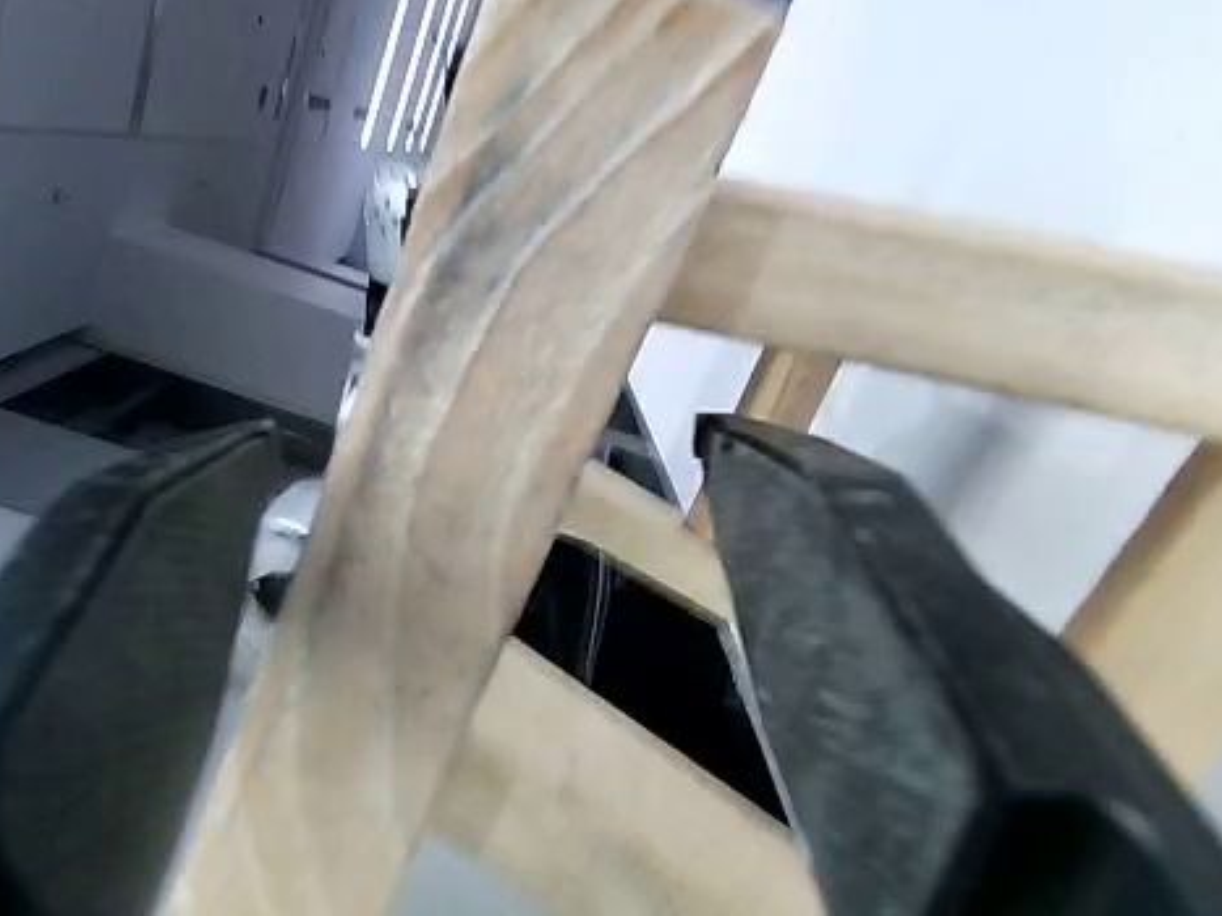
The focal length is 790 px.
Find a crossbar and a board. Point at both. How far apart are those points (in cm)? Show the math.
Crossbar: pixel (993, 317), depth ≈ 10.5 cm
Board: pixel (472, 420), depth ≈ 9.6 cm
Gap across the image ≈ 6.9 cm
Depth gap = 10.5 − 9.6 = 0.9 cm
Distance = √(gap across the image² + depth gap²) = √(6.9² + 0.9²) = 7.0 cm
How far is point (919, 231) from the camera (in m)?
0.104
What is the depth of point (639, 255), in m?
0.094
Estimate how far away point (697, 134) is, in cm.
9.3
